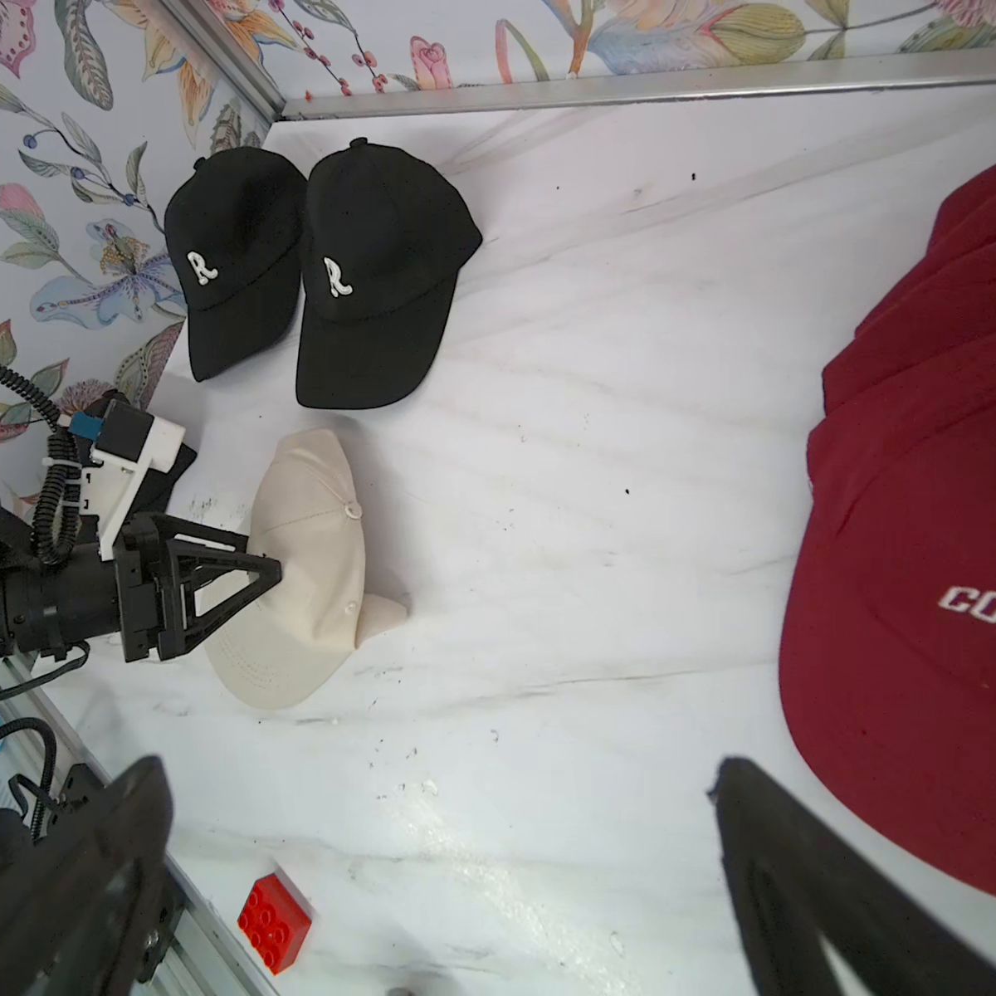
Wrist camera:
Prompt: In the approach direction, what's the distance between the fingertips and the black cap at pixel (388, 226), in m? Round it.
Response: I'd say 0.42 m.

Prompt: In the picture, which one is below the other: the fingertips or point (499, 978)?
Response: In the picture, point (499, 978) is below the fingertips.

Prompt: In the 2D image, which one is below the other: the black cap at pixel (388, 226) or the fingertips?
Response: In the 2D image, the fingertips are below the black cap at pixel (388, 226).

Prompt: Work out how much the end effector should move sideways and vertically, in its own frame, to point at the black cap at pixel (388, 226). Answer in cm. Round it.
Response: It's 4 cm to the left and 6 cm up in the gripper's frame.

